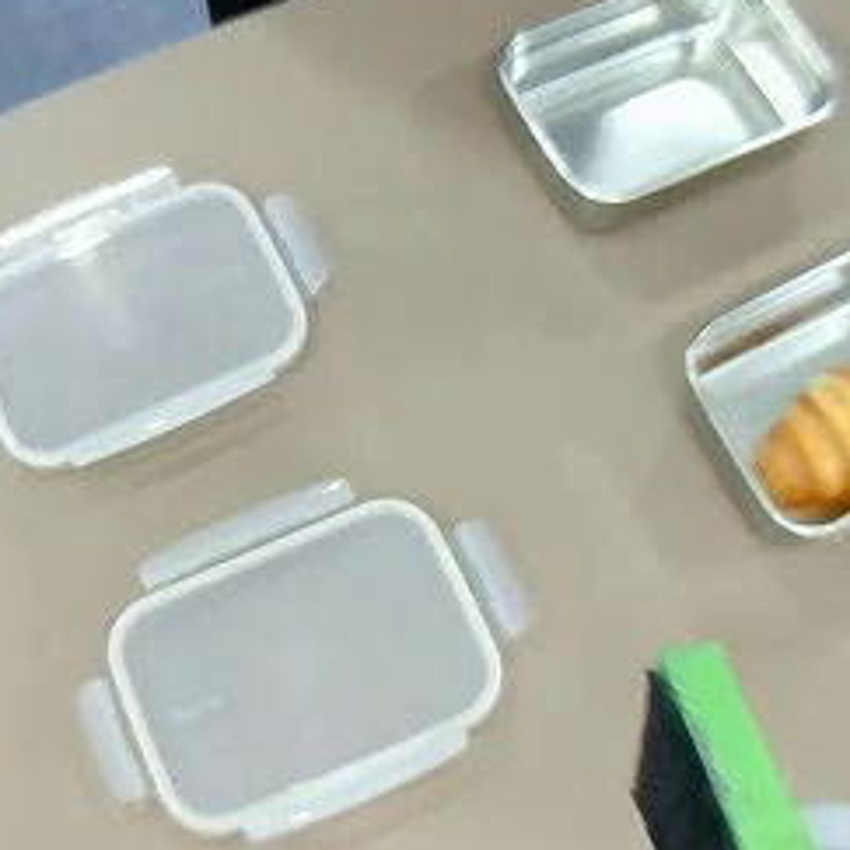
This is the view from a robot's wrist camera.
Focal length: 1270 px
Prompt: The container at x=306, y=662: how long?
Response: Approximately 9.4 in

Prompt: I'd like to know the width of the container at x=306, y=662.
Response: Approximately 6.5 in

